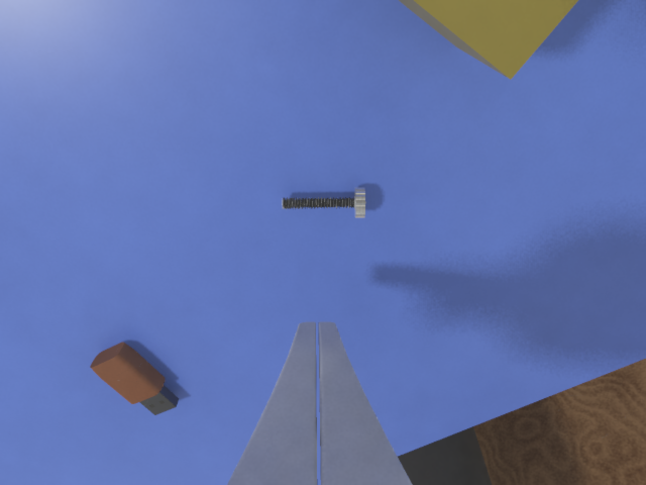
Q1. Guess how far the plug at 133,378 is from the lens. I need it in centimetres.
A1. Approximately 17.5 cm.

Q2. Depth reading at pixel 253,419, in centimetres?
A2. That's 20.2 cm.

Q3. What's the camera depth reading for the bolt at 330,202, in centimetres?
A3. The camera is 13.6 cm from the bolt at 330,202.

